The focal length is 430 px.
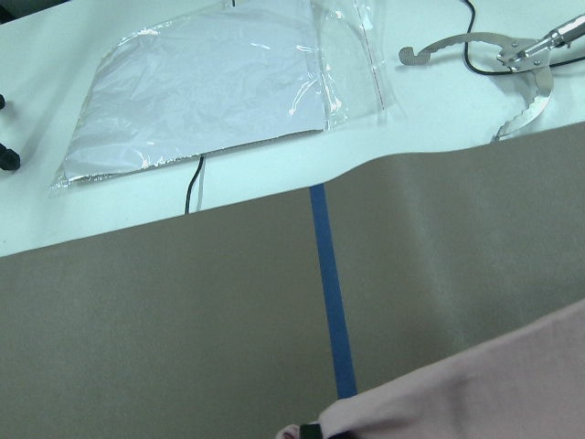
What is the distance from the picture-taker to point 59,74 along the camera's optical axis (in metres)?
0.69

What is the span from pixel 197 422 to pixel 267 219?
0.13m

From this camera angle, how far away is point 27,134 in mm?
613

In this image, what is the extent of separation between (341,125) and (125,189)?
0.26 metres

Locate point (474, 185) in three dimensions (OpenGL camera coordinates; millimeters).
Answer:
(112, 23, -261)

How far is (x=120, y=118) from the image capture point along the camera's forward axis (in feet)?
1.86

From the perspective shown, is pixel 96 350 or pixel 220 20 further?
pixel 220 20

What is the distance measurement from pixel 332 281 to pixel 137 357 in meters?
0.13

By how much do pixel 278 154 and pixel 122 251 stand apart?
215 mm

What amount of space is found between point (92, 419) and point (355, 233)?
0.613 ft

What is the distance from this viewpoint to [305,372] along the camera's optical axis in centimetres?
22.5

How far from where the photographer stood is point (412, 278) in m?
0.24

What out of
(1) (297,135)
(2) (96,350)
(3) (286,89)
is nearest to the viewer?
(2) (96,350)

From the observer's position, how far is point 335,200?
281 millimetres

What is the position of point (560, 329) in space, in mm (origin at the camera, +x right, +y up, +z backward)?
(124, -50, -196)

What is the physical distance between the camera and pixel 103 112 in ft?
1.92

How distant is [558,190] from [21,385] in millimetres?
347

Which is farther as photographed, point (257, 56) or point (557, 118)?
point (257, 56)

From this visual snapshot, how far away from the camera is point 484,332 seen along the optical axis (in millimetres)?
213

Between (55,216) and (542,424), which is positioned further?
(55,216)

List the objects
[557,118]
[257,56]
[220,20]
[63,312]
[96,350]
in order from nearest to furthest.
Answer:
1. [96,350]
2. [63,312]
3. [557,118]
4. [257,56]
5. [220,20]

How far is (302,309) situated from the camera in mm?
245

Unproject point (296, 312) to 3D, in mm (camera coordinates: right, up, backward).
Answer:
(2, -52, -245)
